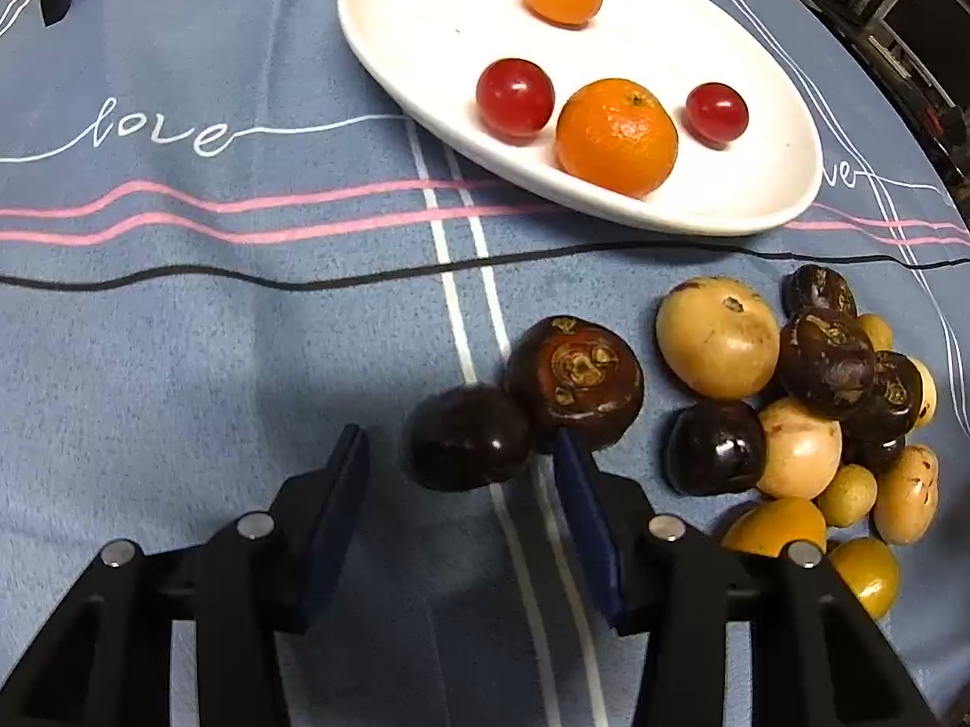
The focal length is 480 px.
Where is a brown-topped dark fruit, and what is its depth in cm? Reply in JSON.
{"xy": [570, 374], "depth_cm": 13.0}
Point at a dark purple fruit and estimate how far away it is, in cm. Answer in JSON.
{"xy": [466, 438], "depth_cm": 11.5}
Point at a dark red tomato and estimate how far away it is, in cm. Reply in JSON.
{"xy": [514, 91], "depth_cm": 16.0}
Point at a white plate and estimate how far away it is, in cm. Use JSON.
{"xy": [430, 6], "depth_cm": 21.7}
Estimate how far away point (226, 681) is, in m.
0.04
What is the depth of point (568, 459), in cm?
10.5
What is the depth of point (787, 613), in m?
0.05
